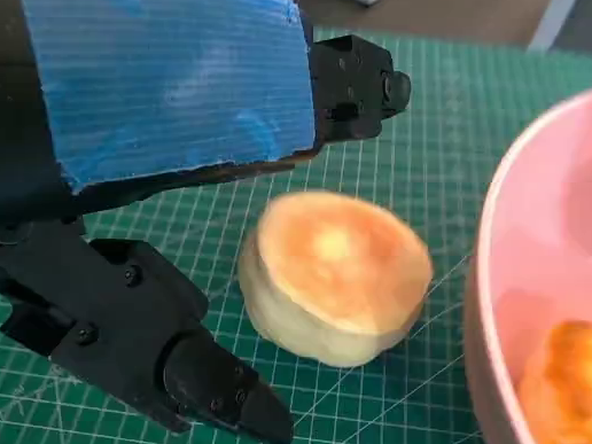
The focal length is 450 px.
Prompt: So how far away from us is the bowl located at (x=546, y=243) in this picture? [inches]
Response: roughly 7.3 in

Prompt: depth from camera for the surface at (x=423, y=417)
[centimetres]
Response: roughly 18.5 cm

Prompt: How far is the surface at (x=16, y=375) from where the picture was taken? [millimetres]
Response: roughly 199 mm

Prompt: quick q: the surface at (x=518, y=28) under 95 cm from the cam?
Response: no

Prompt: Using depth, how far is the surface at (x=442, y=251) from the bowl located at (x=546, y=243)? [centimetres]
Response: roughly 5.4 cm

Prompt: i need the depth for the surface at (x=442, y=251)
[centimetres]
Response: roughly 22.8 cm

